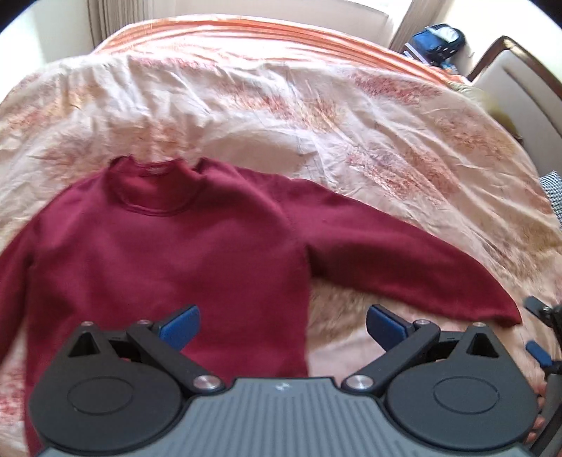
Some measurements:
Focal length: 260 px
From the camera, how far is pixel <504, 271>? Tell me briefly.
=> Roughly 15.6 inches from the viewpoint.
which of pixel <171, 328> and pixel <368, 45> does the camera see from farther away
Answer in a sentence.
=> Pixel <368, 45> sits farther back.
From where the camera is, is pixel <391, 364> the more distant one compared to pixel <409, 128>?
=> no
Depth estimate for pixel <169, 181>, please. Answer in a sentence.
=> It's roughly 13.0 inches from the lens.
